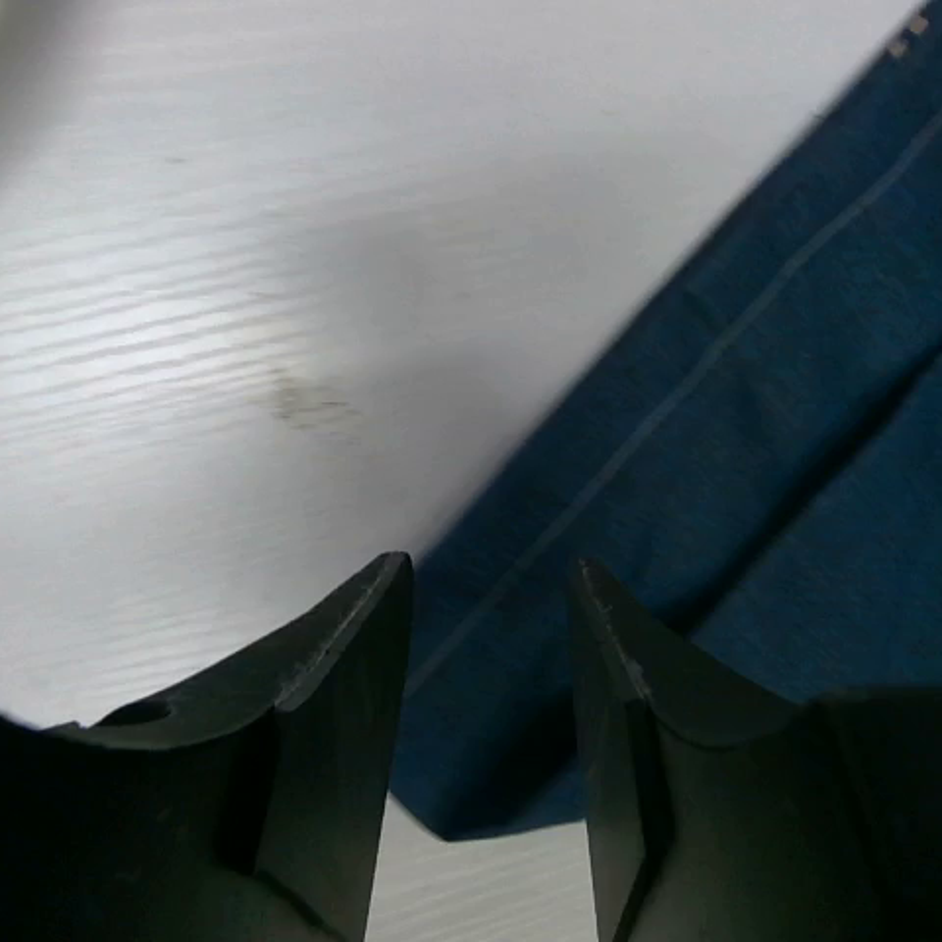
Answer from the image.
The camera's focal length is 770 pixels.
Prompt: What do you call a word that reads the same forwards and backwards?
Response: A word that reads the same in both directions is called a palindrome.

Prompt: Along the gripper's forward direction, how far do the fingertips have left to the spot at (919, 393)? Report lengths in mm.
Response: 66 millimeters

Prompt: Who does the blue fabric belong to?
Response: Can't tell from the photo.

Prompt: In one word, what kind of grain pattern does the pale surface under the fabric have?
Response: Woodgrain

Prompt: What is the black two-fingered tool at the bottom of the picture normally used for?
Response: It is normally used for gripping and picking things up.

